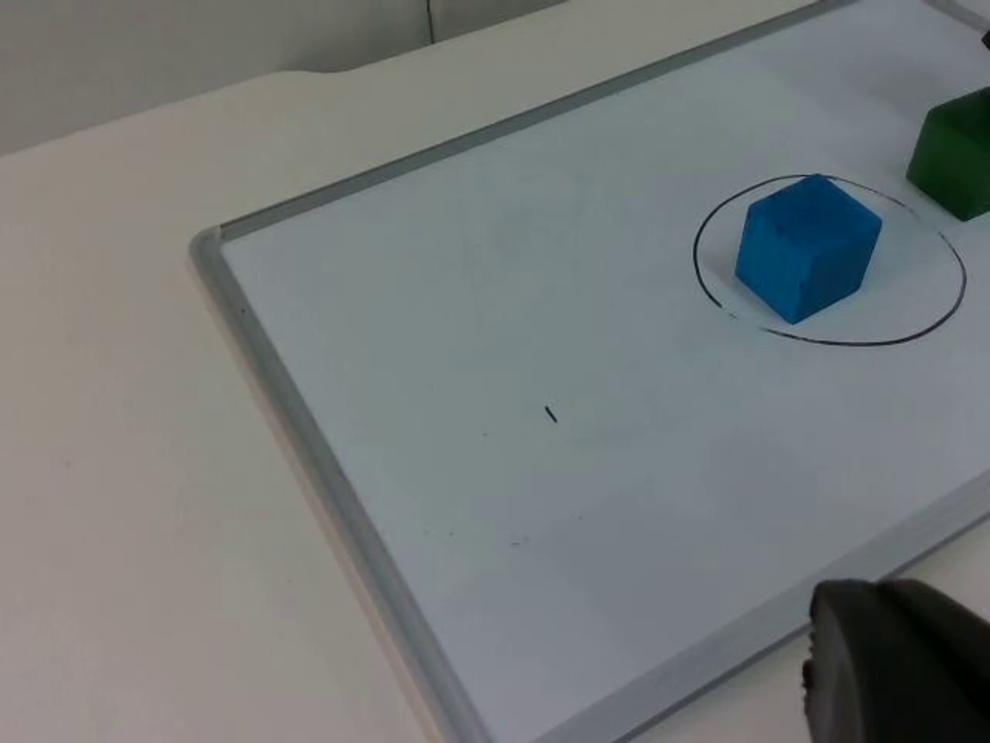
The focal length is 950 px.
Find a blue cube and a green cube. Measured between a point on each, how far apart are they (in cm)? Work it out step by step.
Blue cube: at (808, 248), depth ≈ 48.2 cm
Green cube: at (959, 146), depth ≈ 54.9 cm
Difference across the image ≈ 12.7 cm
Depth difference = 54.9 - 48.2 = 6.7 cm
Straight-line distance = √(difference across the image² + depth difference²) = √(12.7² + 6.7²) = 14.4 cm
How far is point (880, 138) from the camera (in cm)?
62.4
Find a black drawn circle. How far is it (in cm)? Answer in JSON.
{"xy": [836, 336], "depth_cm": 51.1}
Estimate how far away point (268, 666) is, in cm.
40.7
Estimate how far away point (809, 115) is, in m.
0.647
